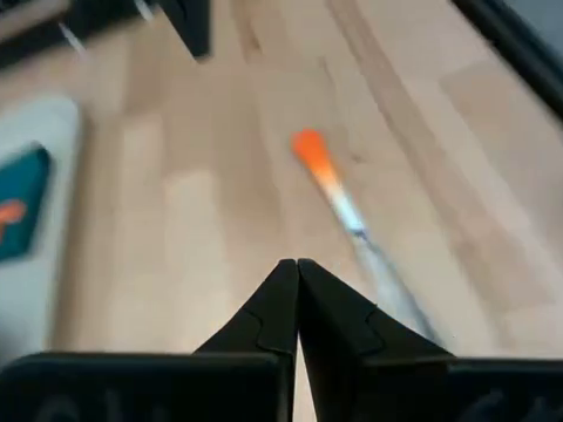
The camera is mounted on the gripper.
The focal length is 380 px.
Identify the one closer to the camera: the spot at (379, 130) or the spot at (528, 184).
The spot at (528, 184)

need distance the spot at (520, 42) to the spot at (271, 333)
0.327 m

Quick one: the spot at (427, 312) or the spot at (51, 333), which is farther out from the camera?
The spot at (51, 333)

please estimate depth for the spot at (218, 65)
0.388 m

Determine whether the spot at (520, 42) is positioned farther from the camera than the spot at (271, 333).
Yes

